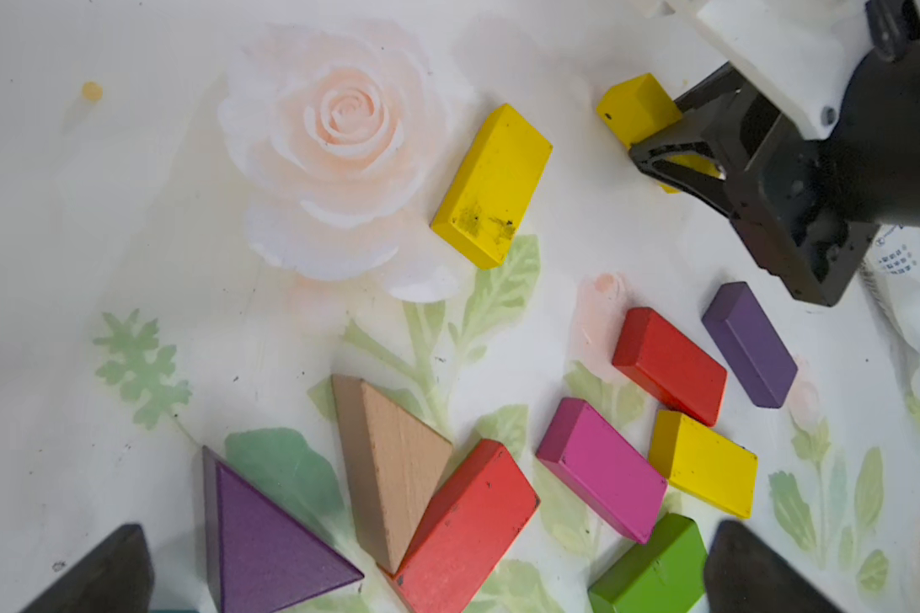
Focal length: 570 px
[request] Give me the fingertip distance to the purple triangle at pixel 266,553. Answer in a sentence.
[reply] Measured at the fingertips, my distance to the purple triangle at pixel 266,553 is 8.6 centimetres.
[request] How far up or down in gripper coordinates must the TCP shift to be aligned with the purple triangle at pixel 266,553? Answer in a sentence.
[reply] The gripper's vertical error to the purple triangle at pixel 266,553, expressed in its own frame, is 5.8 centimetres down.
